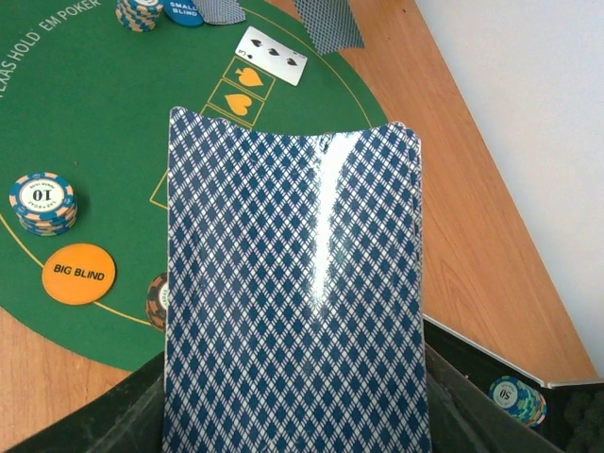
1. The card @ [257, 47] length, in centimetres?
approx. 8.4 centimetres
